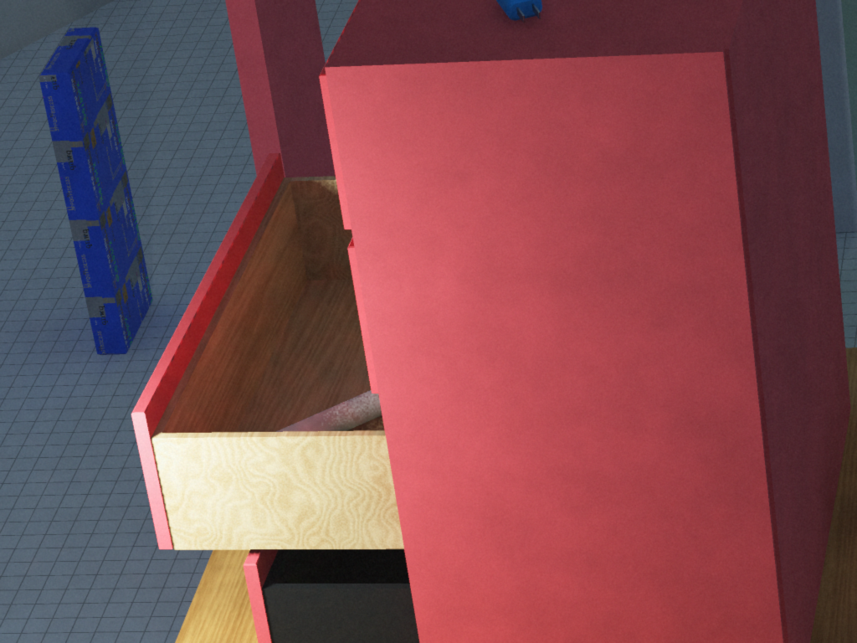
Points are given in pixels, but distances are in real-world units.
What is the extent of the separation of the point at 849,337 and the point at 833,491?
6.948 ft

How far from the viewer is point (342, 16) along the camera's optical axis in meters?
6.578

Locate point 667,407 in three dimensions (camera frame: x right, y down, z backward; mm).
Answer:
(193, 69, -2680)

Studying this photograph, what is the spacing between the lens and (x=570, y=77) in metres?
2.549

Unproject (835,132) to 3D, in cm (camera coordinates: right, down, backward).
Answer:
(66.3, -30.8, -541.1)

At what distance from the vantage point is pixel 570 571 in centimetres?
277.9

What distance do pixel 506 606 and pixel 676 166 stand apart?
452mm

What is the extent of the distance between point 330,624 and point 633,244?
488mm

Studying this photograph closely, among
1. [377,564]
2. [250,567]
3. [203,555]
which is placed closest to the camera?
[250,567]

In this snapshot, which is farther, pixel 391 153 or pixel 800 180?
pixel 800 180

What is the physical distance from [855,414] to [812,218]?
321 mm

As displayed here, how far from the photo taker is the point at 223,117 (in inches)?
245.50

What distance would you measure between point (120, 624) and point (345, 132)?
226.1 centimetres

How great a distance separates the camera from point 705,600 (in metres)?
2.767

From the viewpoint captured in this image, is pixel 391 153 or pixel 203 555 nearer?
pixel 391 153

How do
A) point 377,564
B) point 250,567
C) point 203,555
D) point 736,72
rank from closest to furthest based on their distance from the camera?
point 736,72 → point 250,567 → point 377,564 → point 203,555

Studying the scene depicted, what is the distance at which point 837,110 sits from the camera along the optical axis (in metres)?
5.391

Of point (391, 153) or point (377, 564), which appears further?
point (377, 564)

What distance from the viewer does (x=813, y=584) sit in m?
2.942

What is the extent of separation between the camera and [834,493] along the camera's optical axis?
3.110 meters

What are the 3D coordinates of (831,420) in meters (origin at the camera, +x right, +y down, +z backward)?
(0.376, 0.092, -3.096)

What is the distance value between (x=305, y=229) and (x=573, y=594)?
0.606 metres

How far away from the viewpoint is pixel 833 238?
3.136 meters
